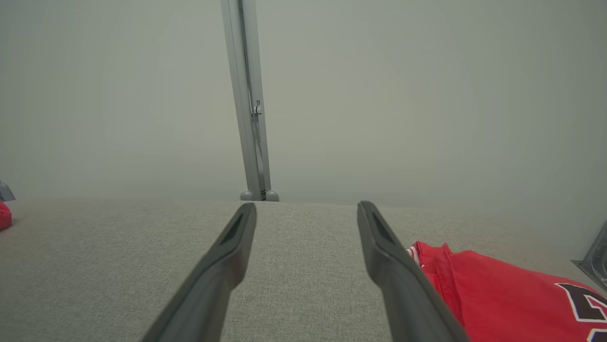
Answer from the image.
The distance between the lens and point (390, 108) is 623mm.
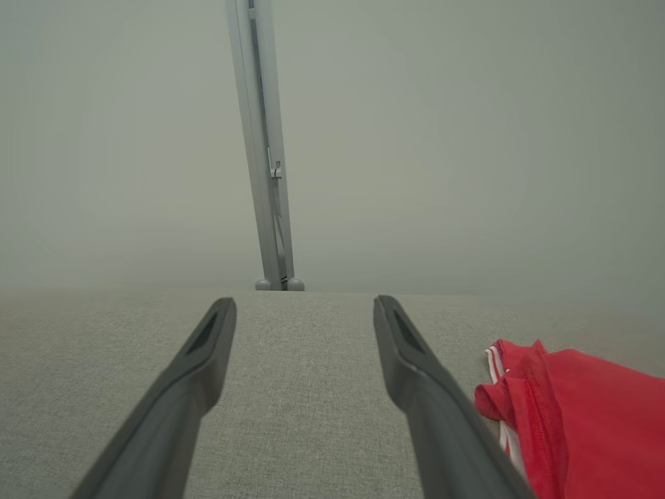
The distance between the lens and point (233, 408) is 270mm.
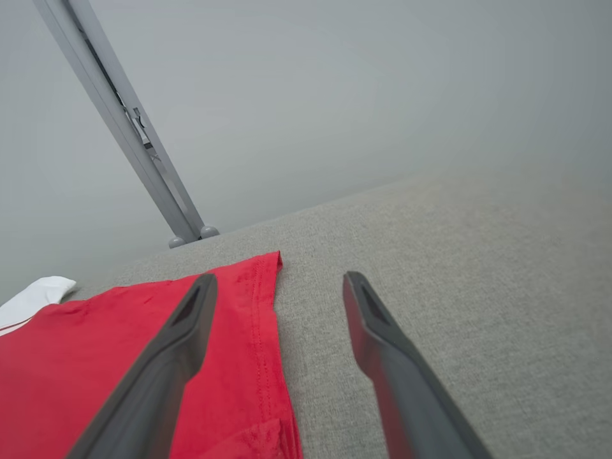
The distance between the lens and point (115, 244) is 672mm.
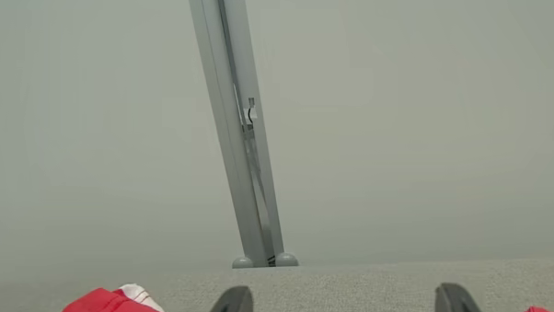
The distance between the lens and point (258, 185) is 771mm.
